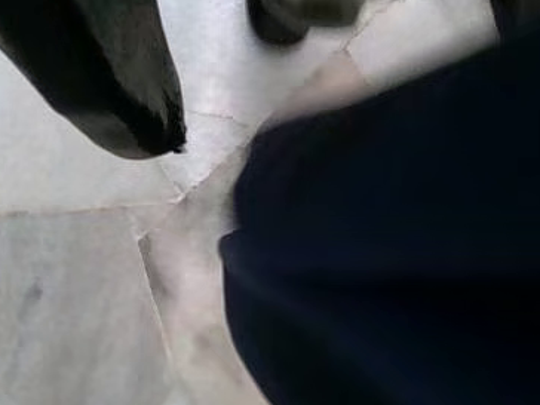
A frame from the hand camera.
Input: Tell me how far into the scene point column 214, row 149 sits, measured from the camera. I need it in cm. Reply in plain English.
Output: Point column 214, row 149 is at a depth of 61.1 cm.
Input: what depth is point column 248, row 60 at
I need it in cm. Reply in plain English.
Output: The camera is separated from point column 248, row 60 by 60.2 cm.
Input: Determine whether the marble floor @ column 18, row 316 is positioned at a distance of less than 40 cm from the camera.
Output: nope
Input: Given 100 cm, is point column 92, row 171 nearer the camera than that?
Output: yep
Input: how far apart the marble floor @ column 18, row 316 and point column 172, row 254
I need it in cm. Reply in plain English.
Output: The marble floor @ column 18, row 316 and point column 172, row 254 are 16.6 cm apart.
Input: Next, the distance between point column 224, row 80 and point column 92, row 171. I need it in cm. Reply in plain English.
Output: The vector from point column 224, row 80 to point column 92, row 171 has a length of 16.0 cm.
